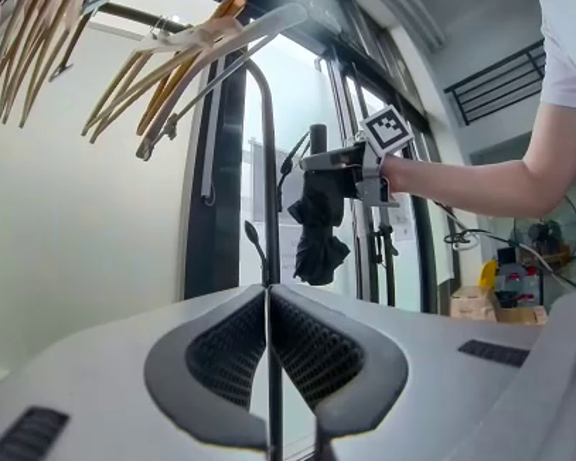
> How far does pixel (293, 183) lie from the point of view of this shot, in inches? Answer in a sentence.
Looking through the camera, pixel (293, 183) is about 33 in away.
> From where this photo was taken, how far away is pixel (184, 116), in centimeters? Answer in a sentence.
Pixel (184, 116) lies at roughly 59 cm from the camera.
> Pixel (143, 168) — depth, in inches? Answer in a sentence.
Pixel (143, 168) lies at roughly 20 in from the camera.
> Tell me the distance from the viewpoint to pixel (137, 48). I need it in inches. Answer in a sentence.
The estimated depth of pixel (137, 48) from the camera is 9 in.
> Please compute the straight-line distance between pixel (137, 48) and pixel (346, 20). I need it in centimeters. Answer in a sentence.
Taking depth into account, pixel (137, 48) and pixel (346, 20) are 312 cm apart.
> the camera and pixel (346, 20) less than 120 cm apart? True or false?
false
